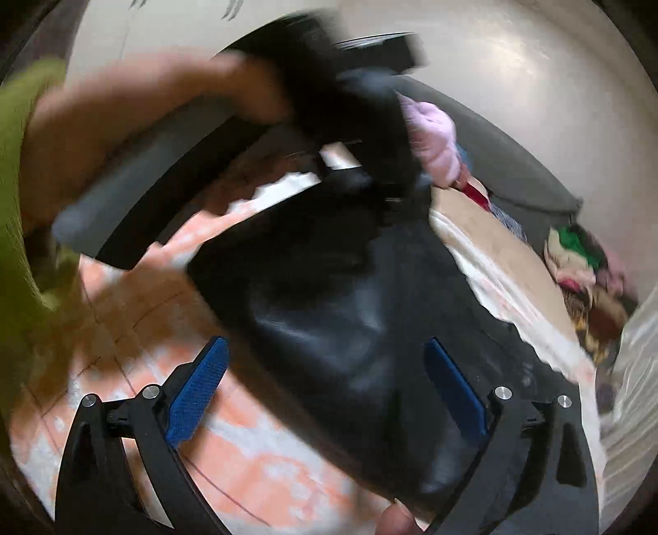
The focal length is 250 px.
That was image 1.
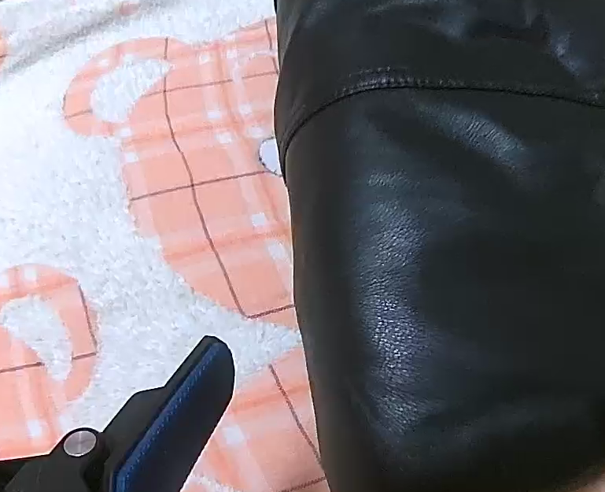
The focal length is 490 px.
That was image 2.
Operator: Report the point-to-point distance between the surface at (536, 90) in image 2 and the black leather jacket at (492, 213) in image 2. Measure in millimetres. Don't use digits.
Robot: Sixty-six millimetres.
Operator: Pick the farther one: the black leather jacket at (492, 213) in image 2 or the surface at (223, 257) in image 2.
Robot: The surface at (223, 257) in image 2.
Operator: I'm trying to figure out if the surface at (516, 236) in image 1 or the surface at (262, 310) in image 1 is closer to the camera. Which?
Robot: The surface at (262, 310) in image 1.
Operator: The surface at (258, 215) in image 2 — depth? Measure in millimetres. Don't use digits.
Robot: Two hundred fifty-three millimetres.
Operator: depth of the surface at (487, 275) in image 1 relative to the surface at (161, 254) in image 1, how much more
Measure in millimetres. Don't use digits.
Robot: Two hundred eighty-four millimetres.
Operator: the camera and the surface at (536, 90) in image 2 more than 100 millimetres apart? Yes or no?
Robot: Yes.
